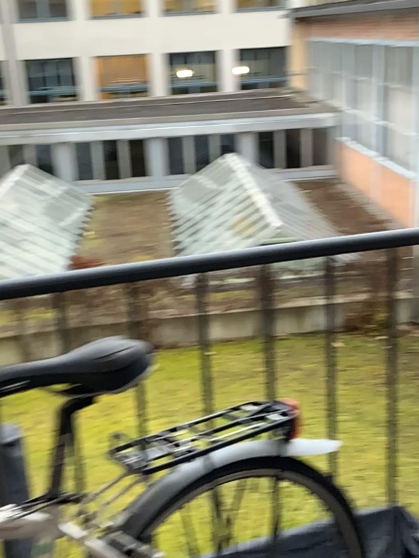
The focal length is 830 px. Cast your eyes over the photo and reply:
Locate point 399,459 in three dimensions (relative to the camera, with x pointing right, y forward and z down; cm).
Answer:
(39, 169, 37)

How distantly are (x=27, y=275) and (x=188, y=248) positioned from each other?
0.30 metres

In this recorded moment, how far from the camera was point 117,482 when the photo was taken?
140cm

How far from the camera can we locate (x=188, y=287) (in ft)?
4.90

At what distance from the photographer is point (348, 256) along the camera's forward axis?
1.57 m

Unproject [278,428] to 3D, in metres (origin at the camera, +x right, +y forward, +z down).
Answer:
(0.13, 1.54, 0.28)

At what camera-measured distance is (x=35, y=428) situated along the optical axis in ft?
4.25

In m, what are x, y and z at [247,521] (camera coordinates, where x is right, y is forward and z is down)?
(0.07, 1.62, 0.48)

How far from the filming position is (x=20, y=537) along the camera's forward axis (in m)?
1.28

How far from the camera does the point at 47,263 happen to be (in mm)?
1408

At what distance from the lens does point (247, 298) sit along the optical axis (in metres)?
1.54

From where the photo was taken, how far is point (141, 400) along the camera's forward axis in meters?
1.47

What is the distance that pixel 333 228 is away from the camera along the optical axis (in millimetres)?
1695
